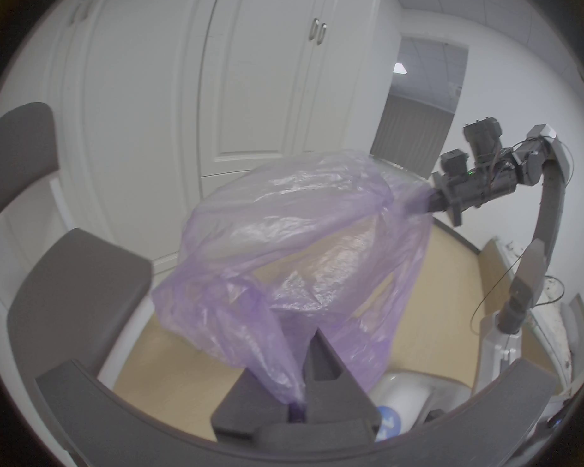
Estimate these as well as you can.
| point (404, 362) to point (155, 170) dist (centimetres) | 114.0 |
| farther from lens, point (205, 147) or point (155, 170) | point (205, 147) |
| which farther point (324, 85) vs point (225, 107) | point (324, 85) |
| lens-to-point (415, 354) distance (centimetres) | 49.8 |
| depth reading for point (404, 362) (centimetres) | 47.7 |
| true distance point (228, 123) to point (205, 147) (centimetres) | 10.6 |
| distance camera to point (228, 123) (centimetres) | 44.8 |
